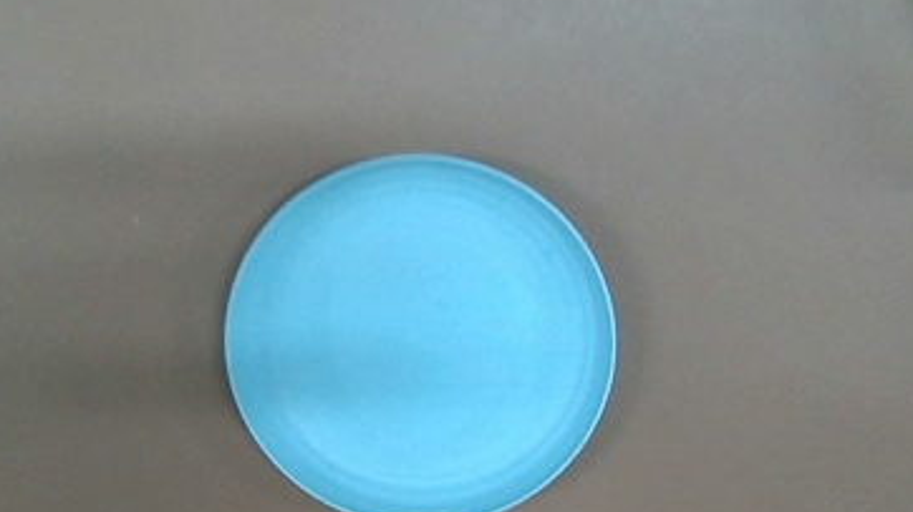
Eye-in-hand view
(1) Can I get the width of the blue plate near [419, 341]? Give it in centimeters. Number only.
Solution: 21
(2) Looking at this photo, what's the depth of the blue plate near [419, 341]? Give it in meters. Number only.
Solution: 0.52
